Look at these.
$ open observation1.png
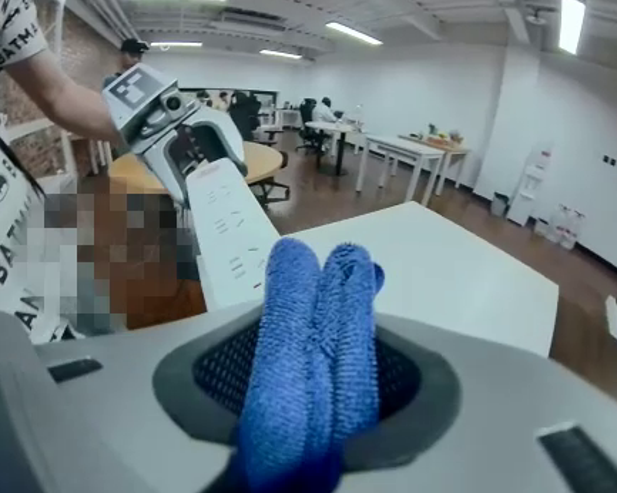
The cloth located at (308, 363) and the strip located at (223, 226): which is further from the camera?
the strip
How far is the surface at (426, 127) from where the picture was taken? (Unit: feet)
10.8 feet
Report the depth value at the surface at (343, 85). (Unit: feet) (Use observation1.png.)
14.1 feet
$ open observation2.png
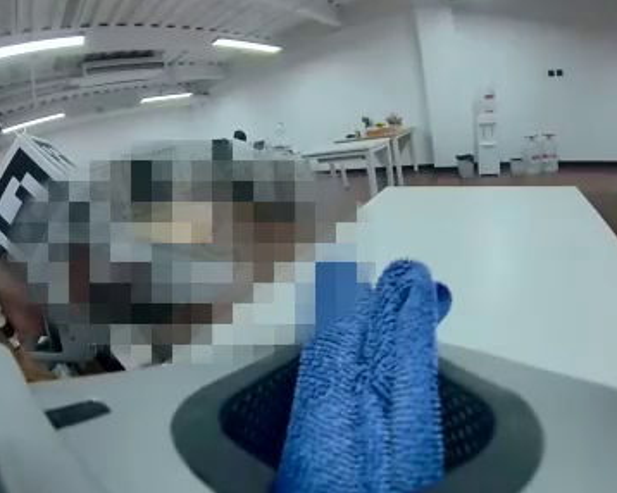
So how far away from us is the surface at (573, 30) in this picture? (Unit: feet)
4.8 feet
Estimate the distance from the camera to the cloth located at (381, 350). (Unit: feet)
0.2 feet
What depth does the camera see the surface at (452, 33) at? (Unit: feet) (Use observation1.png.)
6.9 feet
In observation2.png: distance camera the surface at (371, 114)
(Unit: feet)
12.4 feet
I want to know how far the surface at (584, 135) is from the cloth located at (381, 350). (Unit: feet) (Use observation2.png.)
14.0 feet
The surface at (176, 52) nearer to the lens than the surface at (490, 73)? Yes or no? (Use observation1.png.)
no
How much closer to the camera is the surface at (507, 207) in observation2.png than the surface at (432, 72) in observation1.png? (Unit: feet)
7.4 feet
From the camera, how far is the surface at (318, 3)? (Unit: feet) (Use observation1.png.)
7.1 feet
